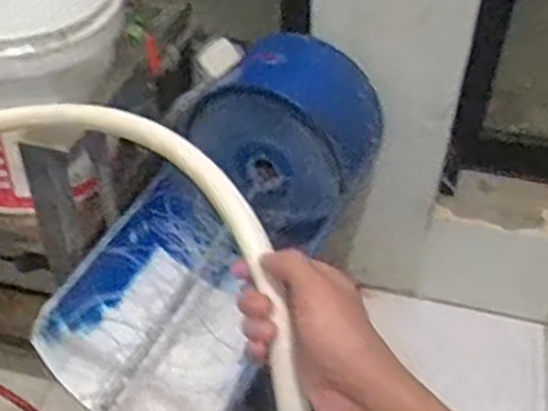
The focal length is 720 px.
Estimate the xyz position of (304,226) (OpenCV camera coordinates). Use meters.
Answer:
(0.051, 0.035, 1.212)

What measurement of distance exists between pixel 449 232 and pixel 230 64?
0.595 m

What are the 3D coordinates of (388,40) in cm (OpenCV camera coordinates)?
(18.7, -27.1, 119.1)

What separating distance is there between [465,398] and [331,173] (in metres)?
0.691

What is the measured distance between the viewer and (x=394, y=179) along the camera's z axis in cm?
141.9

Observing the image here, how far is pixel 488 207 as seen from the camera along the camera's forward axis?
1.441 metres

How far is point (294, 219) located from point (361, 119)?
0.654ft

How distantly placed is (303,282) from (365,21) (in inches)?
33.81

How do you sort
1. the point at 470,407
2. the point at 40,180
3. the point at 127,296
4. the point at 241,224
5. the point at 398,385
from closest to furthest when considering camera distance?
the point at 398,385 → the point at 241,224 → the point at 40,180 → the point at 127,296 → the point at 470,407

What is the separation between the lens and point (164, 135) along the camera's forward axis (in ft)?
1.672

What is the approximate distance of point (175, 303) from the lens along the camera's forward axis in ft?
3.306

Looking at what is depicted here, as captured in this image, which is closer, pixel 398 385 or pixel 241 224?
pixel 398 385

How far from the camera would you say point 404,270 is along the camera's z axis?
5.100ft

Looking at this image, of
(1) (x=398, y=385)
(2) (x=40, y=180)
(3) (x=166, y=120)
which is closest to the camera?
(1) (x=398, y=385)

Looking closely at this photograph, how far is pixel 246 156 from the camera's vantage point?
118.6cm

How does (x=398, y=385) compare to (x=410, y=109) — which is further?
(x=410, y=109)

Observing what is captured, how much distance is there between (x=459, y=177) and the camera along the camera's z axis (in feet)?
4.687

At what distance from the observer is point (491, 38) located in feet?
4.203

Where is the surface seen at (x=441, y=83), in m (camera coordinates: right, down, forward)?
(0.278, -0.203, 1.205)

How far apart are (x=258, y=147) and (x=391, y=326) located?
601 millimetres

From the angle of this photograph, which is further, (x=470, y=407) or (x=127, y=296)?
(x=470, y=407)

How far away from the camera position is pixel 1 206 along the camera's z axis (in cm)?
108.1

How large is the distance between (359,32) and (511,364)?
2.613 feet
